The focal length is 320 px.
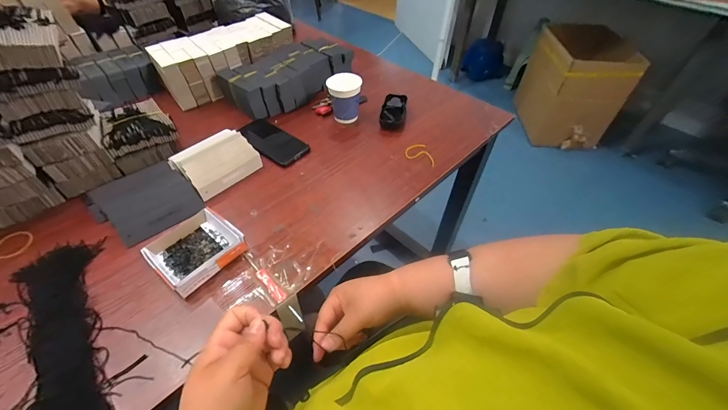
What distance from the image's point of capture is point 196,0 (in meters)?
0.851

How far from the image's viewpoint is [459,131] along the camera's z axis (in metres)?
0.697

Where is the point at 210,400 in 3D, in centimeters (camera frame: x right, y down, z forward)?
(-12.0, 15.2, 24.8)

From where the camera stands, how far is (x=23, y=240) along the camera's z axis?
0.512 m

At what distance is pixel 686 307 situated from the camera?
0.668 ft

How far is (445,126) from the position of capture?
0.701 meters

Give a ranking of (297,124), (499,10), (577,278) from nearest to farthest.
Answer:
(577,278)
(297,124)
(499,10)

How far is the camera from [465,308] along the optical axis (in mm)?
238

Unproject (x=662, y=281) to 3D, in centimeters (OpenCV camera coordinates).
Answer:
(20.7, 5.3, 22.2)

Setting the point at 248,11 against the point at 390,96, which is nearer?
the point at 390,96

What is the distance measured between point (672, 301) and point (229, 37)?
895 millimetres

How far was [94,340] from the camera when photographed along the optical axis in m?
0.408

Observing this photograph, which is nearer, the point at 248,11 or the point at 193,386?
the point at 193,386

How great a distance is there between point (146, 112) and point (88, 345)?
427 millimetres

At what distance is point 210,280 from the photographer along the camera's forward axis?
46.6cm

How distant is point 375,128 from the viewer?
712 millimetres

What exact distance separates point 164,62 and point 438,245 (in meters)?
0.995

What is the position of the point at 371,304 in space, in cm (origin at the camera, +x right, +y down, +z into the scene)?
(0.9, 11.9, 38.4)

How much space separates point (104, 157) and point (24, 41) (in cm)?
19.1

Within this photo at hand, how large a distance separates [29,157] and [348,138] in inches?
21.08

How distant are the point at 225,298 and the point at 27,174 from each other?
389 millimetres

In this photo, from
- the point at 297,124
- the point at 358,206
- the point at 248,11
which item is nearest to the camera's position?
the point at 358,206
